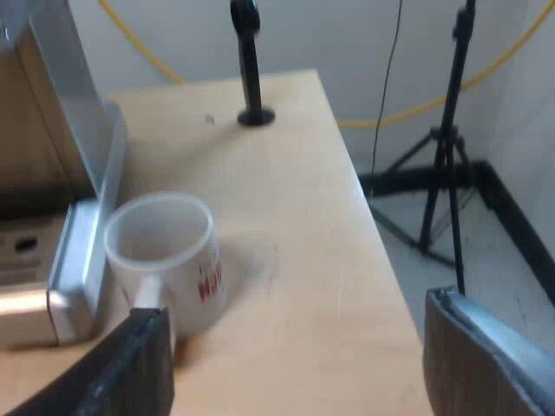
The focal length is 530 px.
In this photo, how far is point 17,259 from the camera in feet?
1.426

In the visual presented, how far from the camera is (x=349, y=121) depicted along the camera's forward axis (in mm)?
1531

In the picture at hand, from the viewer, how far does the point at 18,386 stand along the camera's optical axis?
1.349 feet

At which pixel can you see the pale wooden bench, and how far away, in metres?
[303, 217], 0.544 metres

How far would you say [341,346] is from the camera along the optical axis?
42.7cm

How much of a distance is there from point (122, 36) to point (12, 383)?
40.71 inches

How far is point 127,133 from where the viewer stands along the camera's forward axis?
0.677 metres

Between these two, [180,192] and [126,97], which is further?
[126,97]

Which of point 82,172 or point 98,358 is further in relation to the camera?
point 82,172

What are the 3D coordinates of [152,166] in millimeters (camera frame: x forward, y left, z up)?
(621, 156, 60)

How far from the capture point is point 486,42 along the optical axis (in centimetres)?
140.5

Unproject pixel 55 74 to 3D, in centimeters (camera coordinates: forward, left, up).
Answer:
(42.5, 18.3, 11.4)

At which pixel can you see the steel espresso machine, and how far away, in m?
(80, 251), 0.445 m

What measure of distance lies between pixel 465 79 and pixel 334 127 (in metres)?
0.956

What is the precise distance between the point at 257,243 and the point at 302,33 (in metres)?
0.942

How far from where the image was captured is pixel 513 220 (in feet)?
5.232

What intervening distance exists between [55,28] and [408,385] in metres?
0.402

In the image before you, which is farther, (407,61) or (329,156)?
(407,61)

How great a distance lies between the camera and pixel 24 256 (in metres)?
0.438
